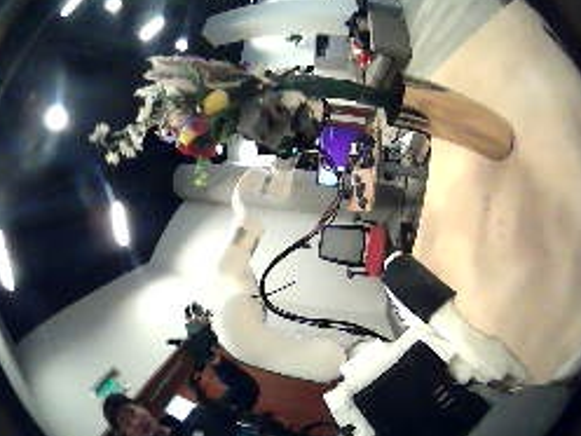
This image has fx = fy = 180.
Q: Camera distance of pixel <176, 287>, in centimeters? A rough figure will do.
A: 168
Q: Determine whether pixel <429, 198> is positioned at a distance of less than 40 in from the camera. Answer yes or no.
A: Yes
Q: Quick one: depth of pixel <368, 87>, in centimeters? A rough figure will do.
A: 26
